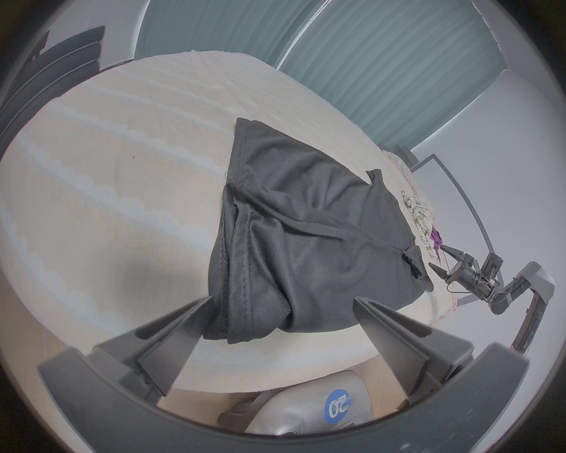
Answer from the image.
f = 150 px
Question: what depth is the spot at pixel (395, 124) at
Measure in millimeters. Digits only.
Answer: 1275

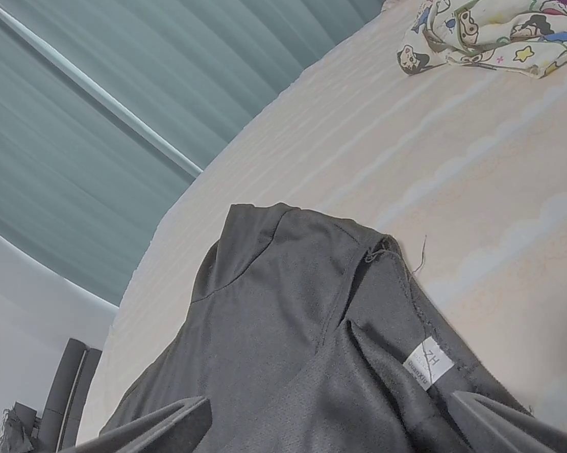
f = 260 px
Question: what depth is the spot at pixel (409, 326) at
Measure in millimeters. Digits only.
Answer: 123

